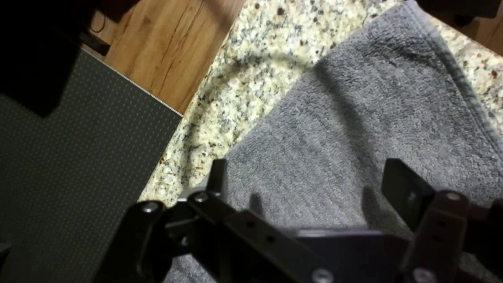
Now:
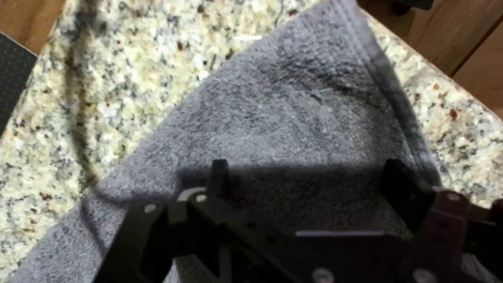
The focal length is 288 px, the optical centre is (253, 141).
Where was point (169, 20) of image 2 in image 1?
[295, 28]
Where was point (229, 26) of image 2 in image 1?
[332, 28]
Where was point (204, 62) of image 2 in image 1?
[316, 51]
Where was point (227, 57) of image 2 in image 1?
[331, 47]
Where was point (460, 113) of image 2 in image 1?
[499, 72]
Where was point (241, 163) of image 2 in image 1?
[342, 112]
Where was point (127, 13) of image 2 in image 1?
[270, 26]
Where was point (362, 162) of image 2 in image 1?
[426, 104]
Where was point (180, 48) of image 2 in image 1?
[302, 44]
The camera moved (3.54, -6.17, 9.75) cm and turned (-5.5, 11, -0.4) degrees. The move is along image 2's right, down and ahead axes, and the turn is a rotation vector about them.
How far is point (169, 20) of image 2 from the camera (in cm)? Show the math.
Same point in image 1: (295, 28)
Lens distortion: small
Without the rotation = (295, 28) rotated by (5.5, -11, 0.4) degrees = (241, -4)
Shift in x = 241 − 169 = 72 px
Pixels from centre = 241 − 253 = -12 px
Depth = (focal length × move right − pixels from centre × move ahead) / shift = (288 × 3.54 − (-12) × 9.75) / 72 = (1019.52 − (-117)) / 72 = 1136.52 / 72 = 15.8 cm
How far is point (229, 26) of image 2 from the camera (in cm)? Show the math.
Same point in image 1: (332, 28)
Lens distortion: small
Without the rotation = (332, 28) rotated by (5.5, -11, 0.4) degrees = (278, 0)
Shift in x = 278 − 229 = 49 px
Pixels from centre = 278 − 253 = 25 px
Depth = (focal length × move right − pixels from centre × move ahead) / shift = (288 × 3.54 − 25 × 9.75) / 49 = (1019.52 − 243.75) / 49 = 775.77 / 49 = 15.8 cm
